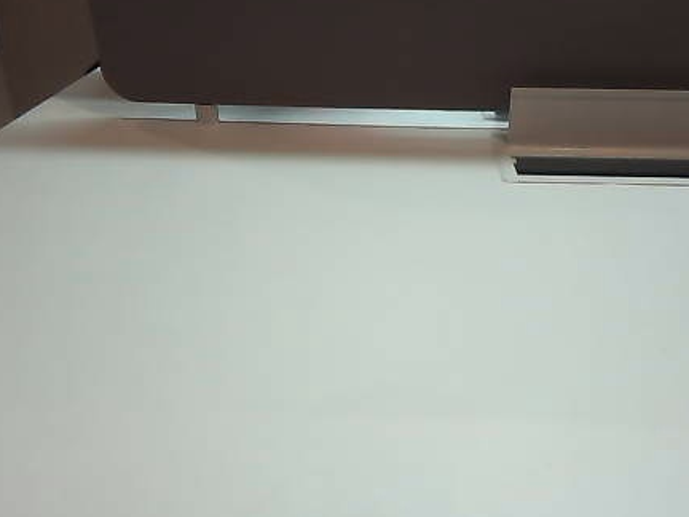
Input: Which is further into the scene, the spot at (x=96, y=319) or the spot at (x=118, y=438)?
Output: The spot at (x=96, y=319).
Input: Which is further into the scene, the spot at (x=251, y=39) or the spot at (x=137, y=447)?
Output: The spot at (x=251, y=39).
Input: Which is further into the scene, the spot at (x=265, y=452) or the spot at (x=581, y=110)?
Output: The spot at (x=581, y=110).
